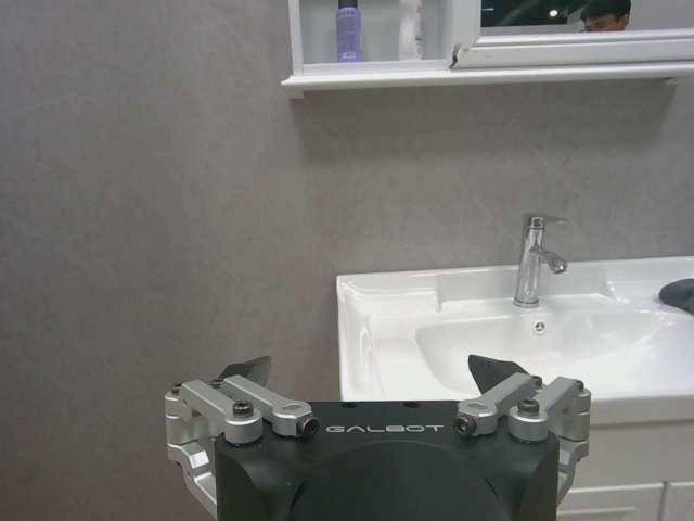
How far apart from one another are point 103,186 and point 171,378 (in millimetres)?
438

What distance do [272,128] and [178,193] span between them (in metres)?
0.236

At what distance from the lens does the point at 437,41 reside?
82.1 centimetres

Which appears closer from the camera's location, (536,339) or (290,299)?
(536,339)

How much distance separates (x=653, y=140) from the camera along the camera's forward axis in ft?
2.914

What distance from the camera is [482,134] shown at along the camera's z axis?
0.869 meters

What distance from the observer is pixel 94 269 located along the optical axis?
0.906 metres

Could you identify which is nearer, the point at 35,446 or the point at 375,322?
the point at 375,322

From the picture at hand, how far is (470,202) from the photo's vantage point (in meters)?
0.902

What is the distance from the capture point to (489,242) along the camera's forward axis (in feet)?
3.035

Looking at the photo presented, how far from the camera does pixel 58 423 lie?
0.986 m

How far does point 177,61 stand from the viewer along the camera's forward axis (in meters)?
0.816

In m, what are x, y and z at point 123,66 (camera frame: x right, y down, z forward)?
(-0.434, -0.382, 0.815)

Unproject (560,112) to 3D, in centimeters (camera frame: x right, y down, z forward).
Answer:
(43.1, -31.2, 86.5)

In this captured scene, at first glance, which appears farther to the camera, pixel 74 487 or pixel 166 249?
pixel 74 487

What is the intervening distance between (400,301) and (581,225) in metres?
0.433

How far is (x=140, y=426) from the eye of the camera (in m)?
0.996

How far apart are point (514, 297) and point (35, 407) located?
3.625 feet

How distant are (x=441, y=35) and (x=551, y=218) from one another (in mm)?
405

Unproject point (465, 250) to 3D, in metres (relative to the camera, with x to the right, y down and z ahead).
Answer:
(0.254, -0.033, 0.927)

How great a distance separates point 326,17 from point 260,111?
0.214 meters
